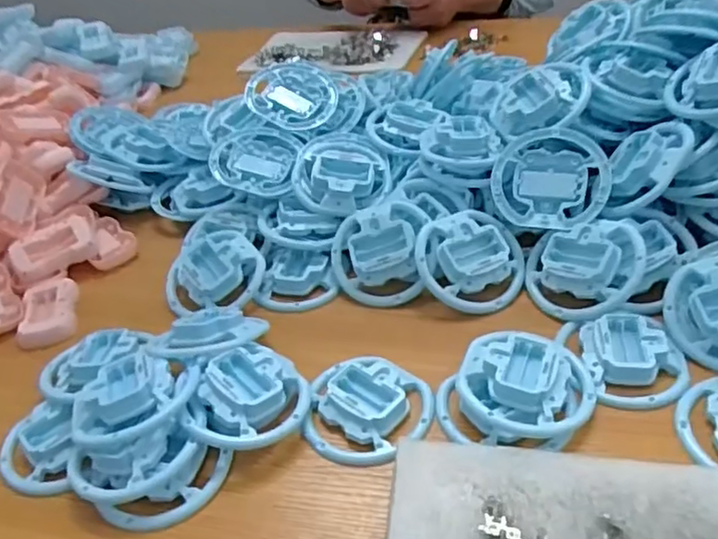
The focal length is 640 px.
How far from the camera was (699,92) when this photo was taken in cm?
56.9

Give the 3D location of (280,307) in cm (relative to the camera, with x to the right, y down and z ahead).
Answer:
(-7.5, 3.7, 60.9)

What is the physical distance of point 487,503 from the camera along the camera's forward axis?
422mm

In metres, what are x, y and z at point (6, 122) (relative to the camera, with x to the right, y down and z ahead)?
(-0.434, -0.181, 0.785)

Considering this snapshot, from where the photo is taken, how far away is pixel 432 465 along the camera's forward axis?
0.446 metres

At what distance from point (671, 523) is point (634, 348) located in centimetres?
14.7

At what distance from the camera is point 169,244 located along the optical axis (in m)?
0.729

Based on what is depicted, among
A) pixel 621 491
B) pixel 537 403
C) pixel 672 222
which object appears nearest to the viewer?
pixel 621 491

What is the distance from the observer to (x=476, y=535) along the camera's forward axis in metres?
0.402

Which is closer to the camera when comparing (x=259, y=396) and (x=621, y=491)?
(x=621, y=491)

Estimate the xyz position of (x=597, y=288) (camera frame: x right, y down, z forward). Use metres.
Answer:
(0.202, 0.016, 0.540)

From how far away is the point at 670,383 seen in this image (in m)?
0.488

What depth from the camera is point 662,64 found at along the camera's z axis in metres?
0.628

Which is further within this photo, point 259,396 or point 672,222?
point 672,222

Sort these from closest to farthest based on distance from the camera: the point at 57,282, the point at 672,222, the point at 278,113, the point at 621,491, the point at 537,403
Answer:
the point at 621,491
the point at 537,403
the point at 672,222
the point at 57,282
the point at 278,113

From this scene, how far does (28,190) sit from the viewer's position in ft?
2.385

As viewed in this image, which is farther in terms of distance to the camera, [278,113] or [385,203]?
[278,113]

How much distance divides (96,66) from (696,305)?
942 millimetres

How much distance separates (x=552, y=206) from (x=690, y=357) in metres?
0.178

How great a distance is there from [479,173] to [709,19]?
264 millimetres

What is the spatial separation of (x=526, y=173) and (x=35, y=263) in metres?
0.508

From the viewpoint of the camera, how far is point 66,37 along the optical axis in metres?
1.069

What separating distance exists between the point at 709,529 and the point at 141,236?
60.7 cm
